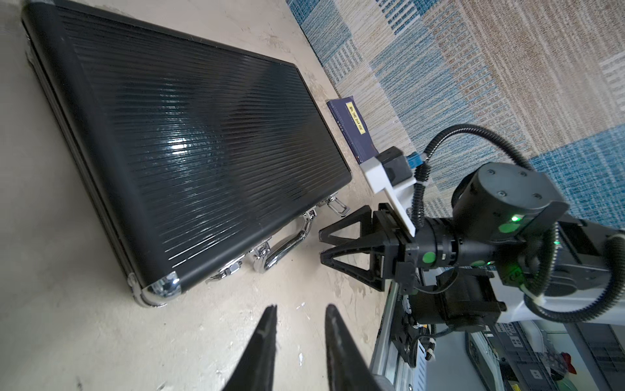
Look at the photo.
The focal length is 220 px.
Query: What's the distance to pixel (380, 96) from the camera position? Use metres. Number only.
Result: 0.621
Query: What's the distance to pixel (286, 146) from the camera position? Use metres. Number only.
Result: 0.265
Query: What's the distance to pixel (397, 45) from the camera position? Use metres. Number only.
Result: 0.559
Query: What's the distance to pixel (323, 371) from the camera position? Use metres. Number only.
Result: 0.254
Query: What's the distance to pixel (361, 370) from the camera position? Use metres. Number only.
Result: 0.061
Query: What's the distance to pixel (110, 274) from the camera position? Use metres. Number only.
Result: 0.159
